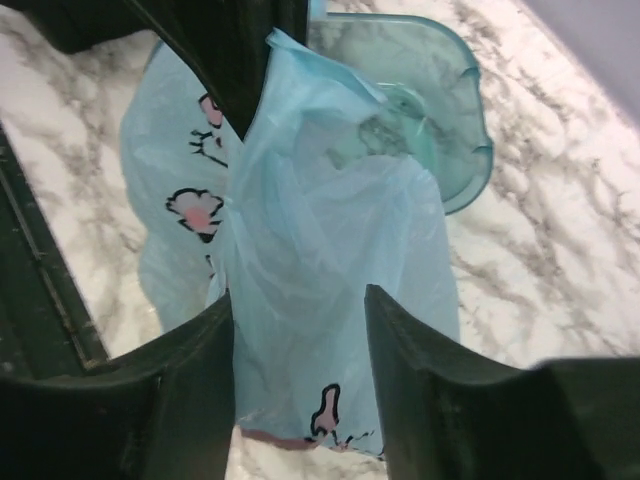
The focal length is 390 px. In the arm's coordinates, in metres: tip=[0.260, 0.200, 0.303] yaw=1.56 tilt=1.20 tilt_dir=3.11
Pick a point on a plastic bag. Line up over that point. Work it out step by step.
Plastic bag: at (287, 282)
Going straight down, the gripper lands at: (306, 294)
Gap right in the image: about -0.006 m
Gap up in the image: about -0.001 m
Image right, in the arm's axes = (cos(yaw), sin(yaw)) = (cos(1.56), sin(1.56)) = (0.011, 1.000)
Image up, in the arm's axes = (-sin(yaw), cos(yaw)) = (-1.000, 0.011)
Move = gap right * image right + gap up * image up = -0.006 * (0.011, 1.000) + (-0.001) * (-1.000, 0.011) = (0.001, -0.006) m
New position = tip + move = (0.260, 0.200) + (0.001, -0.006) = (0.261, 0.194) m
Distance to move = sqrt(0.001^2 + (-0.006)^2) = 0.006 m
Lined up before moving (within 0.02 m)? 0.006 < 0.02, so yes
